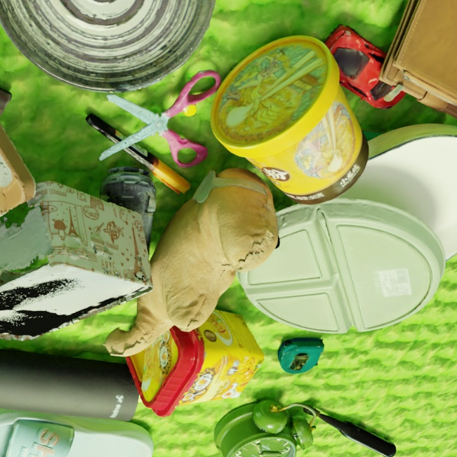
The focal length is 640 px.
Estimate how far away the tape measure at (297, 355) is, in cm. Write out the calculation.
Edge pixels: (278, 350), (323, 350)
True size across the line of sight ≈ 5.9 cm
Size in pixels = 323 - 278 = 45 px
Depth = focal length · true size / size in pixels = 640 · 5.9 / 45 = 83.9 cm
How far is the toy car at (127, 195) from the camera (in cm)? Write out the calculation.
Edge pixels: (101, 183), (150, 241)
True size across the line of sight ≈ 7.6 cm
Size in pixels = √((150 - 101)² + (241 - 183)²) = 76 px
Depth = focal length · true size / size in pixels = 640 · 7.6 / 76 = 64.0 cm
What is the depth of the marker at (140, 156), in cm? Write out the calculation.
Edge pixels: (87, 114), (187, 191)
True size across the line of sight ≈ 12.0 cm
Size in pixels = √((187 - 87)² + (191 - 114)²) = 126 px
Depth = focal length · true size / size in pixels = 640 · 12.0 / 126 = 61.0 cm
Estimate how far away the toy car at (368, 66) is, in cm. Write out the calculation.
Edge pixels: (325, 41), (403, 97)
True size across the line of sight ≈ 9.0 cm
Size in pixels = √((403 - 325)² + (97 - 41)²) = 96 px
Depth = focal length · true size / size in pixels = 640 · 9.0 / 96 = 60.0 cm
